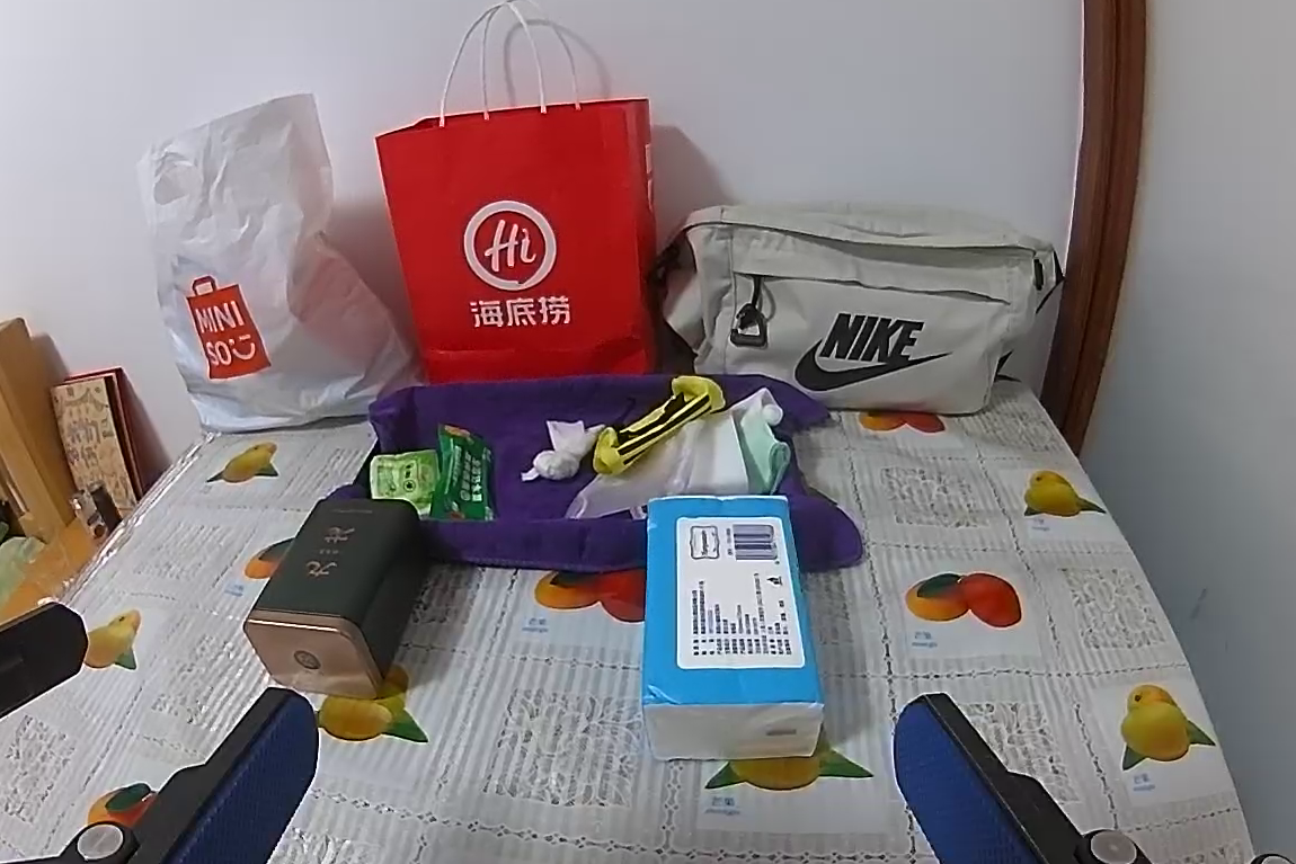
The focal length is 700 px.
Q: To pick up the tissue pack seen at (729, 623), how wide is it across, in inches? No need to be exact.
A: ~3 in.
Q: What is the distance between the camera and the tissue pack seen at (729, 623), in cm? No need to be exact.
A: ~35 cm.
